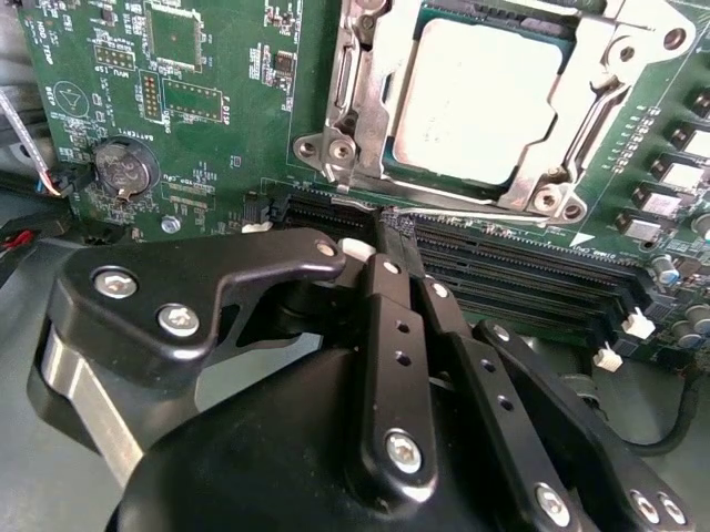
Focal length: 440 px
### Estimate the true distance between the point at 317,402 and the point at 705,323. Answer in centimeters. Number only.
16.5

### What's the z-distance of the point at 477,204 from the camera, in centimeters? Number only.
15.3

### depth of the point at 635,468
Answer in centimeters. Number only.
8.6

